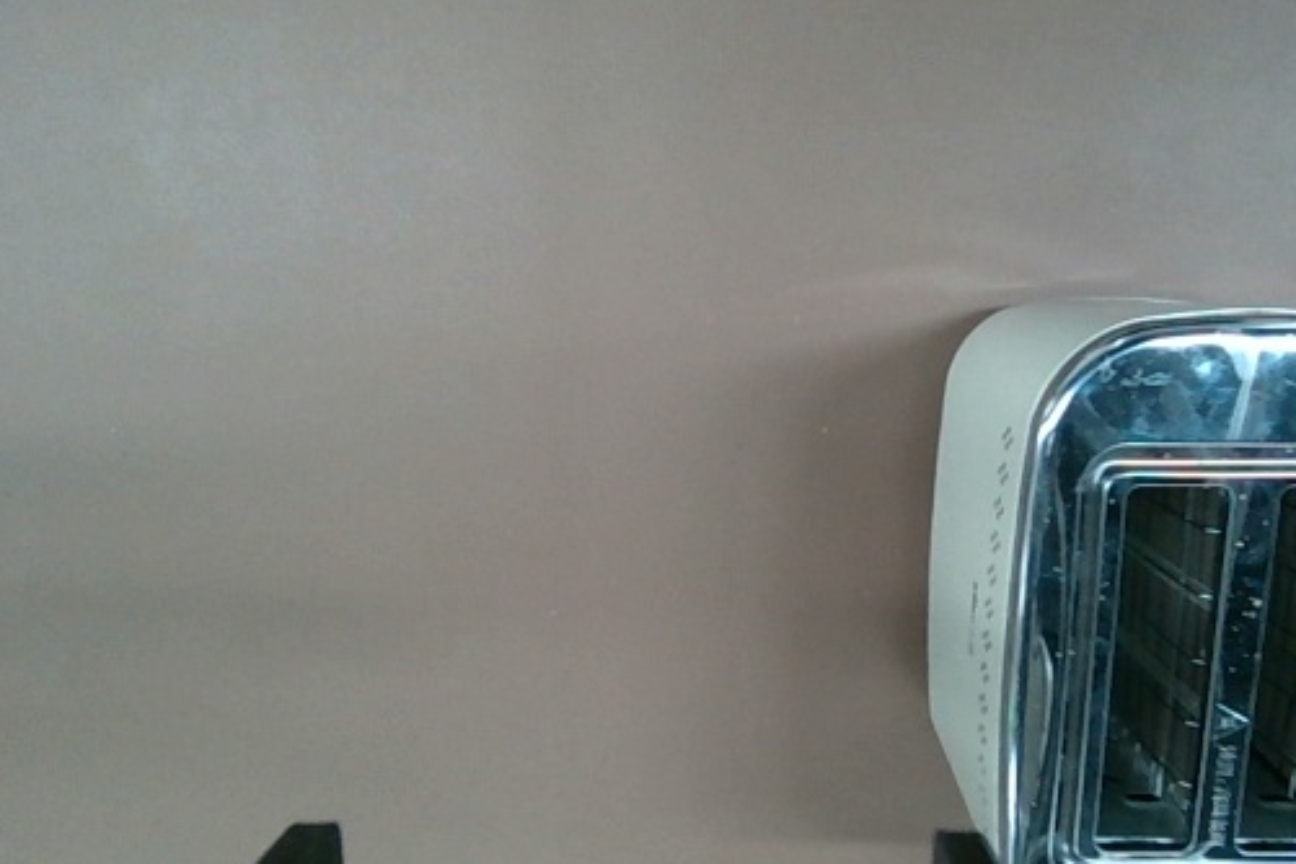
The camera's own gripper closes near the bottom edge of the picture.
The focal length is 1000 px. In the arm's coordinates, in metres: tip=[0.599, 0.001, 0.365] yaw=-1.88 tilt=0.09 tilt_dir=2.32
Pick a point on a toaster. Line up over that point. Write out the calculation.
Toaster: pixel (1198, 521)
Where the gripper would land: (714, 470)
Error right in the picture ≈ 0.178 m
Error up in the picture ≈ 0.009 m (as if seen from straight overhead; perspective puts the point's pixel below the landing spot)
Picture right, in the arm's axes = (cos(yaw), sin(yaw)) = (cos(-1.88), sin(-1.88)) = (-0.304, -0.953)
Picture up, in the arm's axes = (-sin(yaw), cos(yaw)) = (0.953, -0.304)
Move = error right × picture right + error up × picture up = 0.178 × (-0.304, -0.953) + 0.009 × (0.953, -0.304) = (-0.046, -0.172) m
Target = tip + move = (0.599, 0.001) + (-0.046, -0.172) = (0.553, -0.171) m
Length of the move = √((-0.046)² + (-0.172)²) = 0.178 m
Lined up already (within 0.02 m)? 0.178 ≥ 0.02, so no
